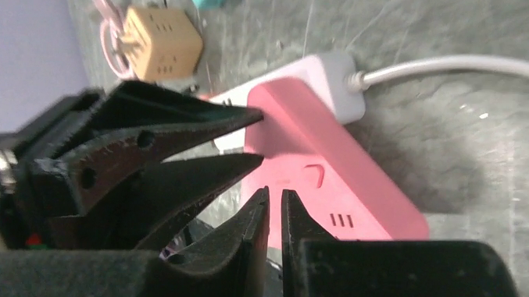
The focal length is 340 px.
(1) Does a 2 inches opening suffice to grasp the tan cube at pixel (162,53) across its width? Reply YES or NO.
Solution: NO
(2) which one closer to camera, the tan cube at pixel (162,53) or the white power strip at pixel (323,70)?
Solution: Checking the tan cube at pixel (162,53) against the white power strip at pixel (323,70), the one with less depth is the white power strip.
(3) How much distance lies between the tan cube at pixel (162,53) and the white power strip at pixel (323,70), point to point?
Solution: From the tan cube at pixel (162,53) to the white power strip at pixel (323,70) it is 7.6 inches.
